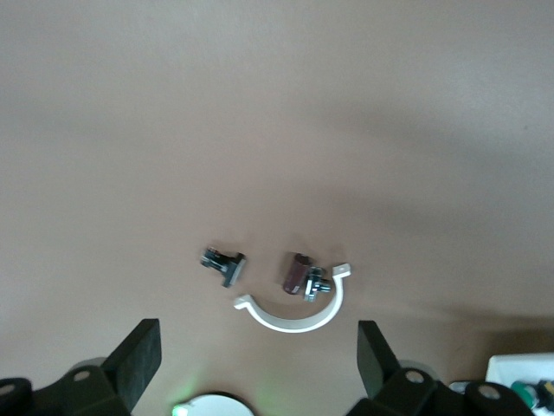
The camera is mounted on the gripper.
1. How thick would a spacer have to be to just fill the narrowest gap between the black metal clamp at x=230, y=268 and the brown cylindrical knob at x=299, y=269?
About 0.07 m
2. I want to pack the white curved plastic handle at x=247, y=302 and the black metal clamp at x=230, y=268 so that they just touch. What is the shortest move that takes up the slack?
About 0.04 m
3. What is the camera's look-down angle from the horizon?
About 67°
